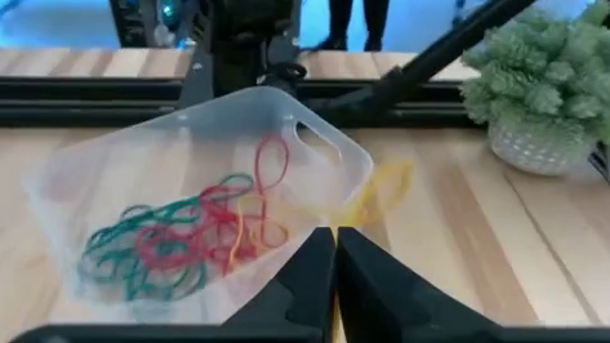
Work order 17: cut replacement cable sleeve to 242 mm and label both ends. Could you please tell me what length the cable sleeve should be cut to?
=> 242 mm
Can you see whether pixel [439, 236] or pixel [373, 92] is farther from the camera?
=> The more distant is pixel [373, 92].
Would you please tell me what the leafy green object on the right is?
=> It is a small potted plant.
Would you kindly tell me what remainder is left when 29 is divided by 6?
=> The remainder is 5.
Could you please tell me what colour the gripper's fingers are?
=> The gripper's fingers are black.
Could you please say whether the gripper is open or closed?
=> It looks closed.
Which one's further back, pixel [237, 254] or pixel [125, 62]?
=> That's pixel [125, 62].
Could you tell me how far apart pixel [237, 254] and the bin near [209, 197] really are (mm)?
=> Estimated: 67 mm.
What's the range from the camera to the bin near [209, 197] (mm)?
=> I'd say 358 mm.
